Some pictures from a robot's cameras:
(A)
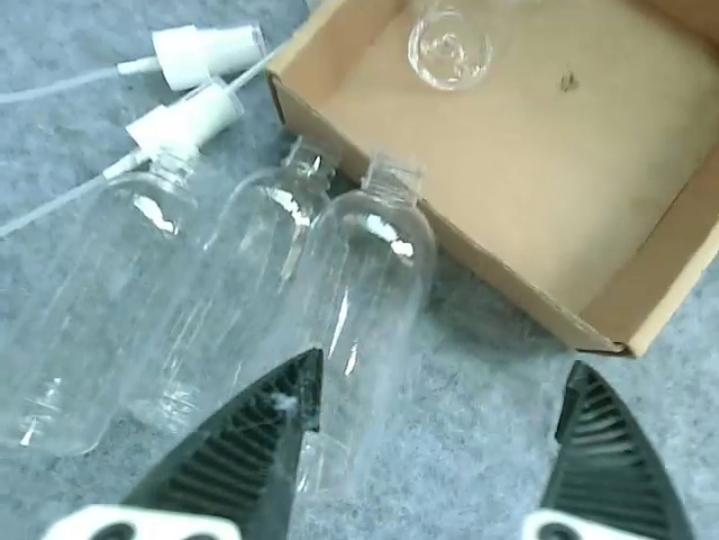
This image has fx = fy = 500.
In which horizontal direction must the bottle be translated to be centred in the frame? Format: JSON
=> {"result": "right"}
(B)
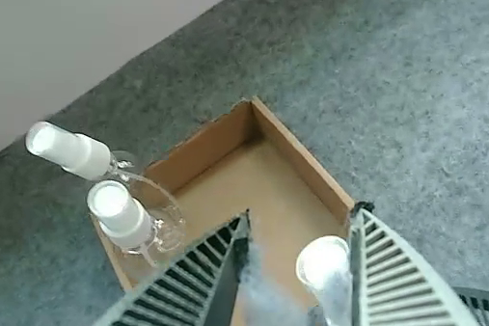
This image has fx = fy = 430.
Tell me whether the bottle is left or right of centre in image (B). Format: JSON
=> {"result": "left"}
